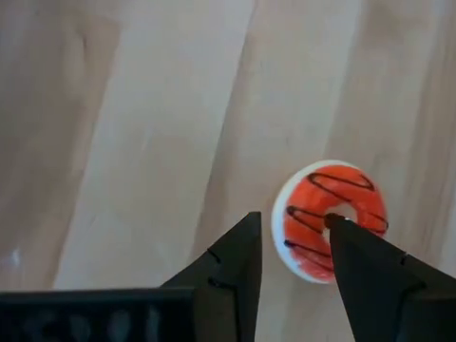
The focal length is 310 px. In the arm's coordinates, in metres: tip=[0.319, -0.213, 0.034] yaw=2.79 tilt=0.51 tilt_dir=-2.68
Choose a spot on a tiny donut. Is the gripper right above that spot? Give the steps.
Tiny donut: at (314, 196)
Where the gripper would land: (259, 213)
Gap right in the picture ≈ 0.016 m
Gap up in the picture ≈ 0.010 m
Picture right, in the arm's axes = (cos(yaw), sin(yaw)) = (cos(2.79), sin(2.79)) = (-0.939, 0.344)
Picture up, in the arm's axes = (-sin(yaw), cos(yaw)) = (-0.344, -0.939)
Move = gap right × picture right + gap up × picture up = 0.016 × (-0.939, 0.344) + 0.010 × (-0.344, -0.939) = (-0.018, -0.004) m
Target = tip + move = (0.319, -0.213) + (-0.018, -0.004) = (0.301, -0.217) m
Length of the move = √((-0.018)² + (-0.004)²) = 0.018 m
Lined up (within 0.02 m)? 0.018 < 0.02, so yes
